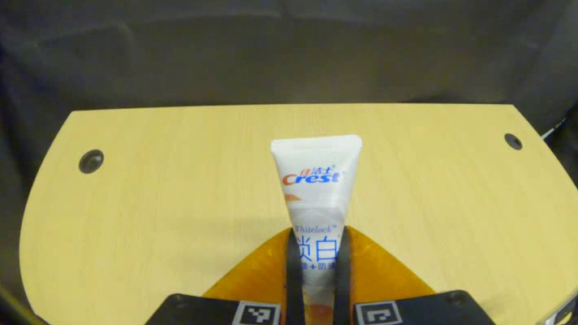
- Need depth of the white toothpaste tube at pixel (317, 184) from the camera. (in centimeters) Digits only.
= 11.9
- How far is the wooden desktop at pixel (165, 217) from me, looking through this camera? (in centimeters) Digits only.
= 33.9
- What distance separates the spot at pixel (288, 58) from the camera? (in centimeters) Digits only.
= 40.0
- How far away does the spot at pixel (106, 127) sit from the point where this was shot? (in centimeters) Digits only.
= 43.2
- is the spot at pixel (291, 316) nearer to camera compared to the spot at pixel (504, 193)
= yep
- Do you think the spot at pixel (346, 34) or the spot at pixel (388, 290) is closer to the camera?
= spot at pixel (388, 290)
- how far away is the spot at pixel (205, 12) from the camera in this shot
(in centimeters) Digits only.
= 31.5
